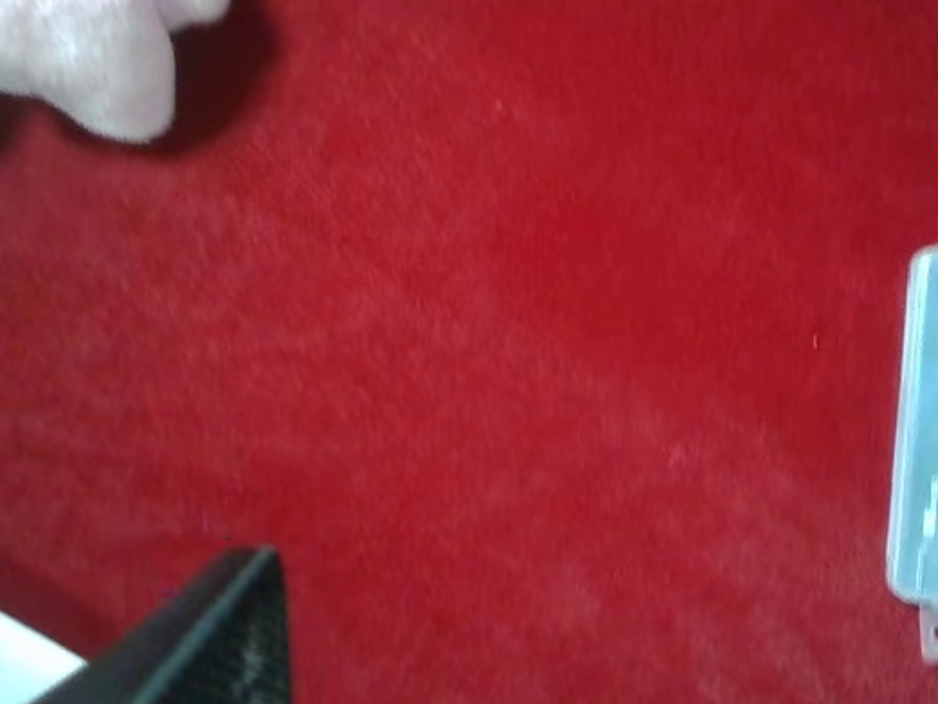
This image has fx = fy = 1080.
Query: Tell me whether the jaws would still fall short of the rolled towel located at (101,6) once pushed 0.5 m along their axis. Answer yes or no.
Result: No
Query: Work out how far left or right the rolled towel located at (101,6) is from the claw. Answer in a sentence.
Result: Laterally, the rolled towel located at (101,6) lies away from the gripper tips by 15.7 cm to the left.
